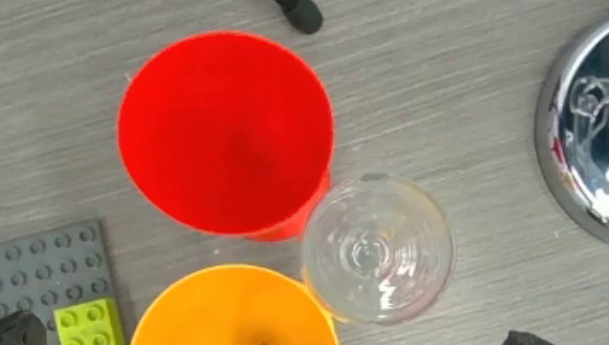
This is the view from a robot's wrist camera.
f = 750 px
Range to the point at (x=180, y=185)? Round it.
Approximately 34 centimetres.
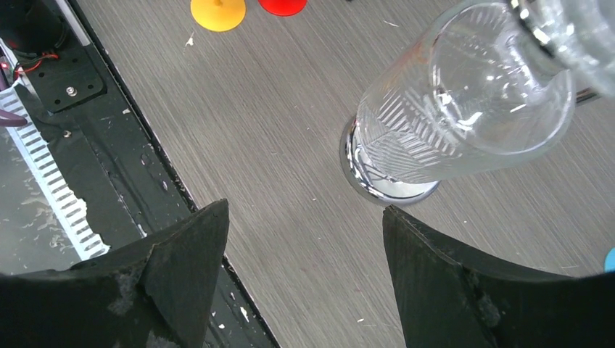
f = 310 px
Range to the point at (x=87, y=102)? Round it.
Approximately 38 centimetres.
